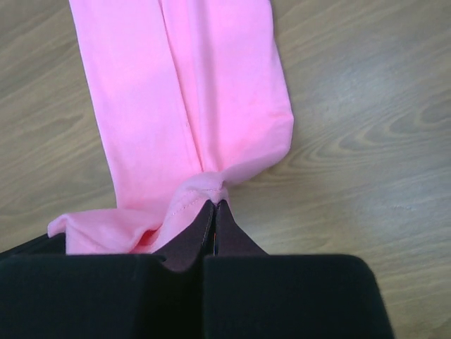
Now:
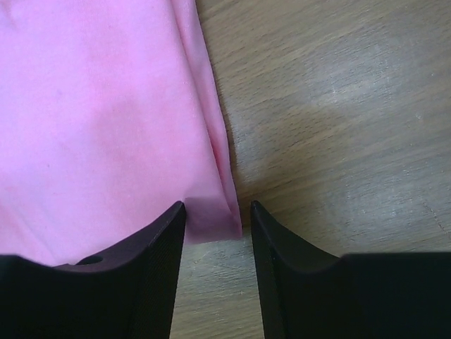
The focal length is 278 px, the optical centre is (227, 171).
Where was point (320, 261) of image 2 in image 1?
on the gripper
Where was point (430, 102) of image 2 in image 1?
out of view
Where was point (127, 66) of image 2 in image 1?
out of view
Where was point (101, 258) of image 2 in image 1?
on the gripper
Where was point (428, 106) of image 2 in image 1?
out of view
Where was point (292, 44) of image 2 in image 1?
out of view
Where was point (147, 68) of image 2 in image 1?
out of view
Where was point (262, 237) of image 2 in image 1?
on the gripper
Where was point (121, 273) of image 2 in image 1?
on the gripper
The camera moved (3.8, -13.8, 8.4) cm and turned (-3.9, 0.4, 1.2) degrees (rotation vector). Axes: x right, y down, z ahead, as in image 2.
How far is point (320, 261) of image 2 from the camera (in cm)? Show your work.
In image 1: it moves with the camera, so can't triangulate
Depth by eye ≈ 7.1 cm
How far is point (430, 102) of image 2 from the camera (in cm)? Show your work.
In image 1: out of view, so can't triangulate
Depth by eye ≈ 12.4 cm
